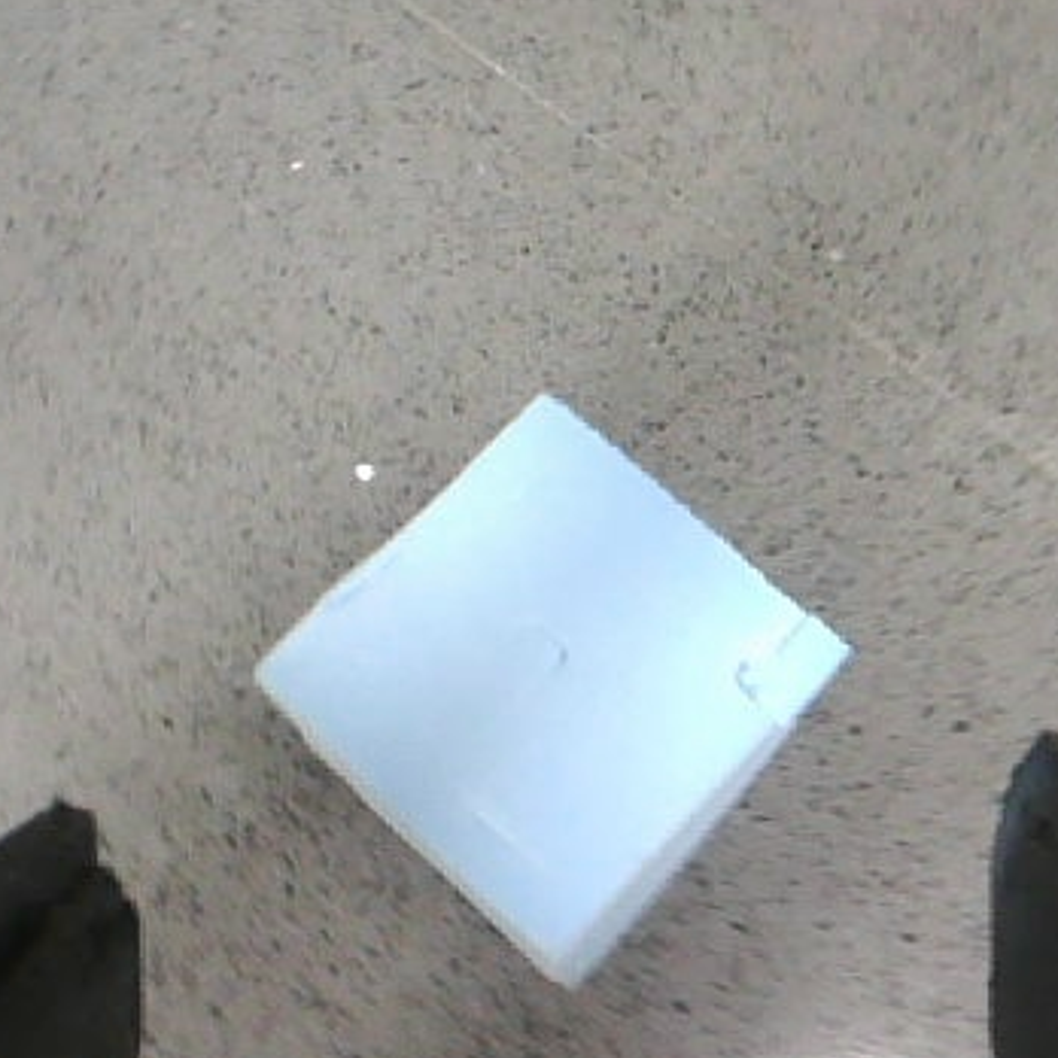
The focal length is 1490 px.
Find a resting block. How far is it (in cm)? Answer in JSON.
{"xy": [554, 679], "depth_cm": 20.7}
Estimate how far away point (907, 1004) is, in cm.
31.0
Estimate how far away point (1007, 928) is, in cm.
11.4
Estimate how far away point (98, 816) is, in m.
0.318
